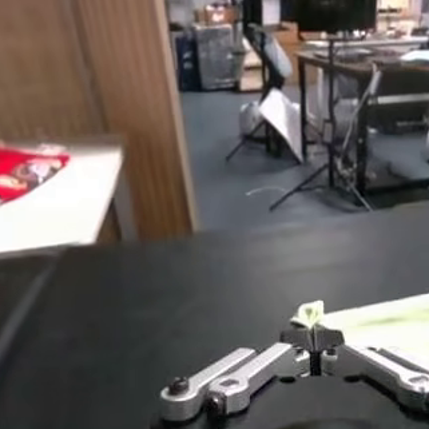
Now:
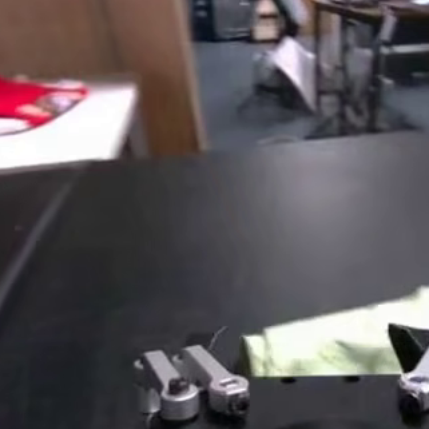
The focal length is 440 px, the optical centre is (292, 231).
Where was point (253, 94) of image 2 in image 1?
[240, 144]
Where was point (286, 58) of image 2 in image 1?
[273, 109]
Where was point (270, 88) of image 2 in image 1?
[257, 139]
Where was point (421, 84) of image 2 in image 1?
[404, 133]
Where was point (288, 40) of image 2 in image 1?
[274, 92]
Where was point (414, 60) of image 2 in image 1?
[397, 110]
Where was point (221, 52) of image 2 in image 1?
[206, 102]
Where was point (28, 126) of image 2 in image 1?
[1, 200]
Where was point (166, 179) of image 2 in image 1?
[154, 270]
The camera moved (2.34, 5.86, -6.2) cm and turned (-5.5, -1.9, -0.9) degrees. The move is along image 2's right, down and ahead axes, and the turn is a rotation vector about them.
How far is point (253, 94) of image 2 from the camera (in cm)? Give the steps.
Same point in image 1: (240, 144)
Lens distortion: small
Corrected for the turn = (240, 144) rotated by (5.5, 1.9, 0.9) degrees = (255, 99)
Parallax in y = 99 - 94 = 5 px, too small to triangulate
Estimated depth ~ 361.0 cm
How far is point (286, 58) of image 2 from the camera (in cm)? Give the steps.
Same point in image 1: (273, 109)
Lens distortion: small
Corrected for the turn = (273, 109) rotated by (5.5, 1.9, 0.9) degrees = (290, 62)
Parallax in x = 290 - 286 = 4 px, too small to triangulate
Estimated depth ~ 313.5 cm
